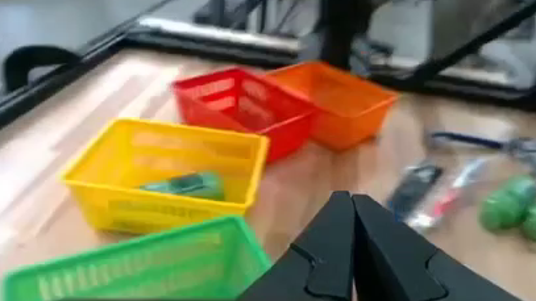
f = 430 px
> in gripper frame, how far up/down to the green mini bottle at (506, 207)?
17.1 cm down
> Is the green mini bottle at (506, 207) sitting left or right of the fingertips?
right
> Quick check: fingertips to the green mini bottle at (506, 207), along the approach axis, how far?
33.2 cm
